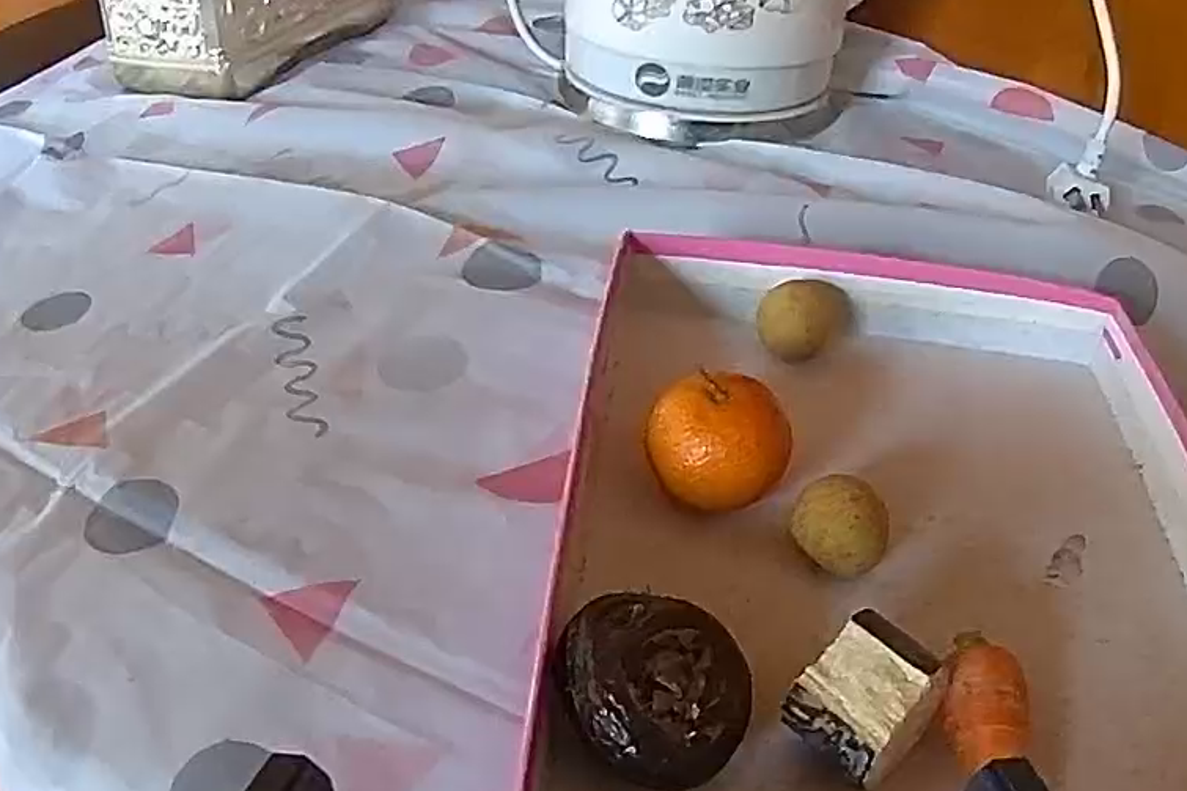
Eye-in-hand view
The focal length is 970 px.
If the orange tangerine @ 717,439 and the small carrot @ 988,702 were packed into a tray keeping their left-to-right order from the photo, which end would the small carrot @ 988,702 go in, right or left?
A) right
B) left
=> A)
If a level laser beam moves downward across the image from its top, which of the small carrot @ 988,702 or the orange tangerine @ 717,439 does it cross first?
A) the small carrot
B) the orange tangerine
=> B)
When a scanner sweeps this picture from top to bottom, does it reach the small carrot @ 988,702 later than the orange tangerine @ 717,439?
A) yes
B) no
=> A)
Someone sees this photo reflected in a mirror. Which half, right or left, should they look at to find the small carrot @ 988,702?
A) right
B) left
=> B)
